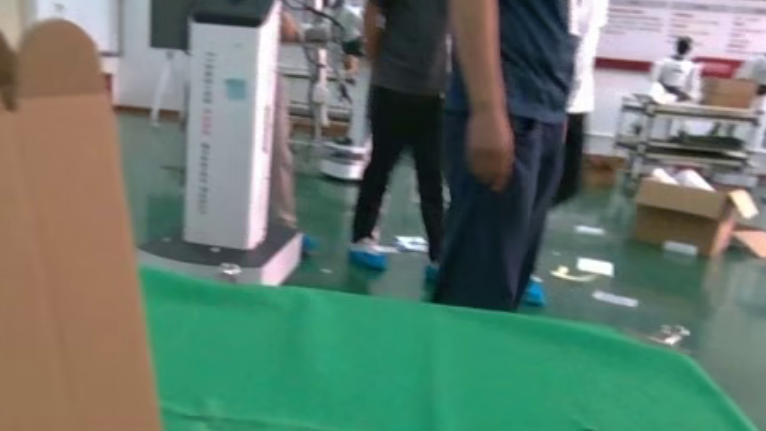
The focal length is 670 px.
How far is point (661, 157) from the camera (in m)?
4.97
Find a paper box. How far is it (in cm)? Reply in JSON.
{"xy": [678, 215], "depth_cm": 381.8}
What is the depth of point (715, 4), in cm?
520.6
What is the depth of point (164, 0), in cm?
442.9
